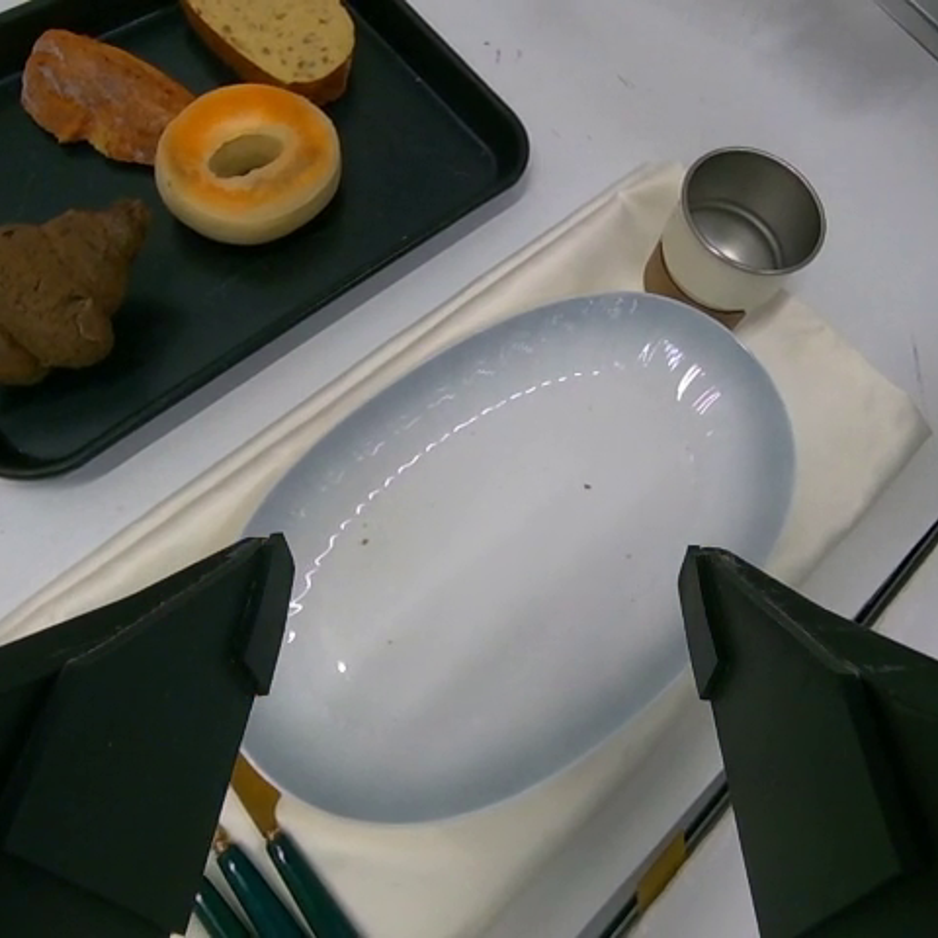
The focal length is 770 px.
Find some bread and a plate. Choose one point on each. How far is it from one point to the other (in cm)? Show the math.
Bread: at (190, 167), depth ~ 38.6 cm
Plate: at (669, 391), depth ~ 42.6 cm
Difference in the image plane ~ 27.3 cm
Depth difference = 42.6 - 38.6 = 4.0 cm
Distance = sqrt(difference in the image plane**2 + depth difference**2) = sqrt(27.3**2 + 4.0**2) = 27.6 cm
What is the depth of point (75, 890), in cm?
8.3
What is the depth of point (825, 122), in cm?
53.4
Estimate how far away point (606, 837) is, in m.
0.36
